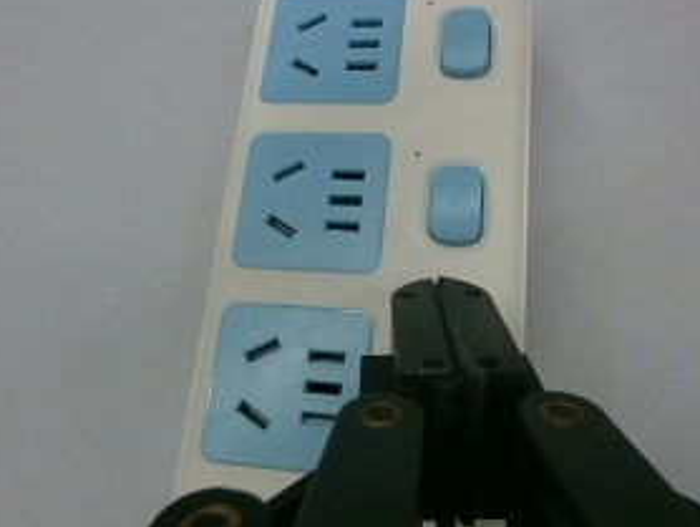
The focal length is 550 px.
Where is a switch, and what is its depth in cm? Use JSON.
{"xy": [457, 205], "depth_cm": 12.1}
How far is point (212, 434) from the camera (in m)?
0.115
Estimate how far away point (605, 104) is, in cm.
15.7
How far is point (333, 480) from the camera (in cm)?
6.0
